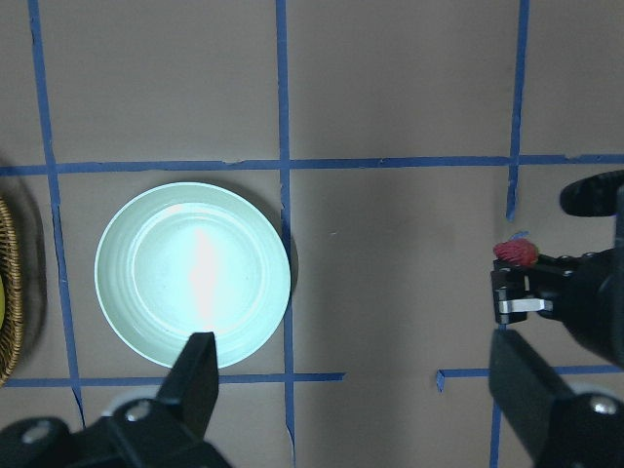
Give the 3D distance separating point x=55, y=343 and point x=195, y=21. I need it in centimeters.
Around 37.2 centimeters, point to point.
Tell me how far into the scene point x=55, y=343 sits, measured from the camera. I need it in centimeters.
49.8 centimeters or so.
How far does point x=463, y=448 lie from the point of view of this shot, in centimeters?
Approximately 53.5 centimeters.
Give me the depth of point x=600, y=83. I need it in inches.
Roughly 18.1 inches from the viewpoint.
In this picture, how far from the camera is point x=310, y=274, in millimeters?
Close to 491 millimeters.
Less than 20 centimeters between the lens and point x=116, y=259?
no
